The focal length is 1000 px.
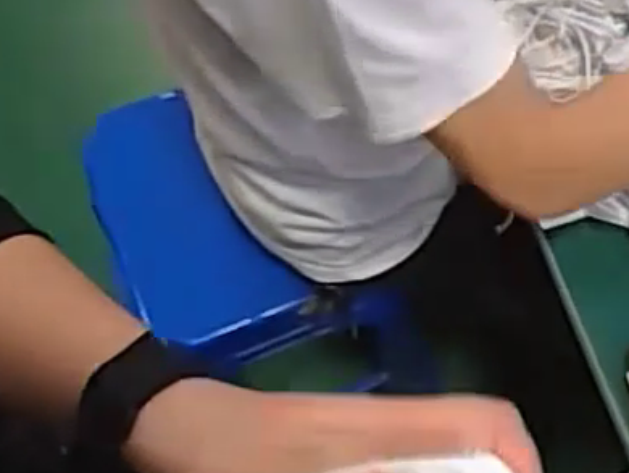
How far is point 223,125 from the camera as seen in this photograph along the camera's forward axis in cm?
79.7

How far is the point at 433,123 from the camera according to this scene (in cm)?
59.3

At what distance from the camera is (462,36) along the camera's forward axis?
57.7 cm

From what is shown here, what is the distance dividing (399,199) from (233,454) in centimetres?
54.1

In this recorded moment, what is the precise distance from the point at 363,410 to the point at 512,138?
308mm

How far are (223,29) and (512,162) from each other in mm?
191

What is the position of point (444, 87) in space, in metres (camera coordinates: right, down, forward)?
(0.076, -0.087, 0.584)

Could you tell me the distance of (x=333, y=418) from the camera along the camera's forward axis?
0.337 m

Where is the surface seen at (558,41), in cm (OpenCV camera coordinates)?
(19.6, -15.7, 79.0)

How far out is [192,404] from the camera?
358 millimetres

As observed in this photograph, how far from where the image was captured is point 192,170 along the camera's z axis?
1.035 meters

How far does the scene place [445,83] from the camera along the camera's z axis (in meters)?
0.583

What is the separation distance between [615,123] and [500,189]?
0.274ft

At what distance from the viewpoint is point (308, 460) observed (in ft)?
1.082

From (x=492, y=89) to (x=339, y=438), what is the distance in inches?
12.88

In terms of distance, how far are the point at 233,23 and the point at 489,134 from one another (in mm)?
165

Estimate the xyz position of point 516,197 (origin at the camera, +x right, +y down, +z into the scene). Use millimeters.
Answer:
(131, -25, 639)

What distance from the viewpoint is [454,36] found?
57.4cm
